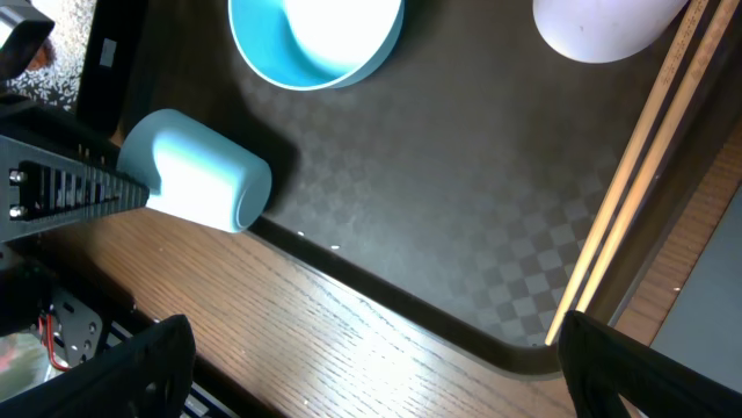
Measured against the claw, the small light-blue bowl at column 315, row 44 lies left.
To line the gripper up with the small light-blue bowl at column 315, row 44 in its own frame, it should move 4.0 cm left and 6.5 cm up.
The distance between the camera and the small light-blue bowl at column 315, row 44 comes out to 27.7 cm.
